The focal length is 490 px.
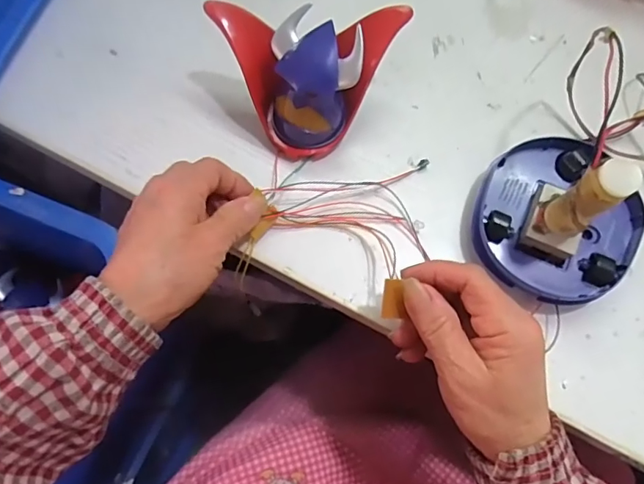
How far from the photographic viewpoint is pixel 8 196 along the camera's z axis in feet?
1.197

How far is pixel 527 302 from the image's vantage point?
33.1 centimetres

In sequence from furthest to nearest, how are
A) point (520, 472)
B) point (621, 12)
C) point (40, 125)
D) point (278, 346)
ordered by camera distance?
1. point (278, 346)
2. point (621, 12)
3. point (40, 125)
4. point (520, 472)

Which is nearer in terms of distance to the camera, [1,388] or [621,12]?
[1,388]

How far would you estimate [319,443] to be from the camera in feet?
1.425

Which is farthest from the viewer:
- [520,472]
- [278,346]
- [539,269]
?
[278,346]

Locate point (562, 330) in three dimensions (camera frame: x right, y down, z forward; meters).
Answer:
(0.162, 0.059, 0.331)

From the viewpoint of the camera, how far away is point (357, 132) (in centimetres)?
37.6

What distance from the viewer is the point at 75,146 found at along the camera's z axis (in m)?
0.359

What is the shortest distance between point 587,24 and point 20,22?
45.0cm

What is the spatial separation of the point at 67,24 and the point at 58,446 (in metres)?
0.315

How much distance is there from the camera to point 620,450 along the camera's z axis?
0.305 metres

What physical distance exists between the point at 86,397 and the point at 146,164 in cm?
18.2

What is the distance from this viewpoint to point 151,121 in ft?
1.225

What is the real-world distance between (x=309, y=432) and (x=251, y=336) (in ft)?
1.910

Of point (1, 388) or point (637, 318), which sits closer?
point (1, 388)

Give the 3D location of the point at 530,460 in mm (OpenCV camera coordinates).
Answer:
(109, 114, 255)

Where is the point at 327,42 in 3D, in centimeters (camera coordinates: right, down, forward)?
(0.3, -12.6, 31.7)

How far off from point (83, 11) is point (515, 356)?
0.401 metres

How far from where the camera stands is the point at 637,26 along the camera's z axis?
41.7 centimetres

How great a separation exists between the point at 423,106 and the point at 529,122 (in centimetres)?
8.2

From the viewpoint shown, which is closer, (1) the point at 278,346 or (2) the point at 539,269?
(2) the point at 539,269

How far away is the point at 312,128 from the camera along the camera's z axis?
351mm
